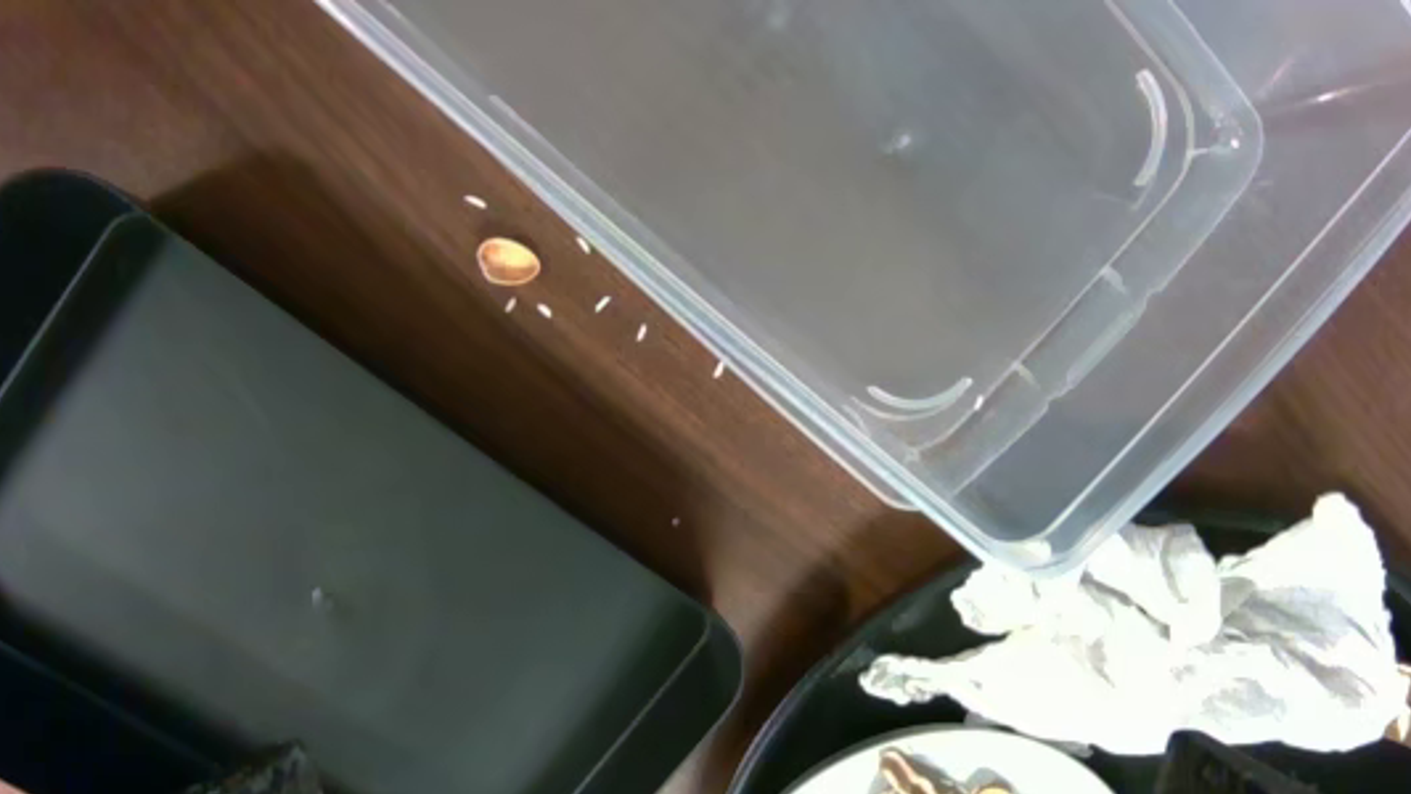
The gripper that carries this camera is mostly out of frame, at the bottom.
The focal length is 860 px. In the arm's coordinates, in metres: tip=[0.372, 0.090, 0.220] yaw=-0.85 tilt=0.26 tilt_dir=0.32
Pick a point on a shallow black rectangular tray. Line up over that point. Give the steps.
Shallow black rectangular tray: at (11, 700)
Spot straight below the gripper: (681, 436)
Offset right in the picture ≈ -0.239 m
Offset up in the picture ≈ -0.092 m
Picture right, in the arm's axes = (cos(yaw), sin(yaw)) = (cos(-0.85), sin(-0.85)) = (0.660, -0.751)
Picture up, in the arm's axes = (-sin(yaw), cos(yaw)) = (0.751, 0.660)
Move = offset right · picture right + offset up · picture up = -0.239 · (0.660, -0.751) + (-0.092) · (0.751, 0.660) = (-0.227, 0.119) m
New position = tip + move = (0.372, 0.090) + (-0.227, 0.119) = (0.145, 0.209) m
Distance to move = √((-0.227)² + 0.119²) = 0.256 m
Lined up to begin with (within 0.02 m)? 0.256 ≥ 0.02, so no
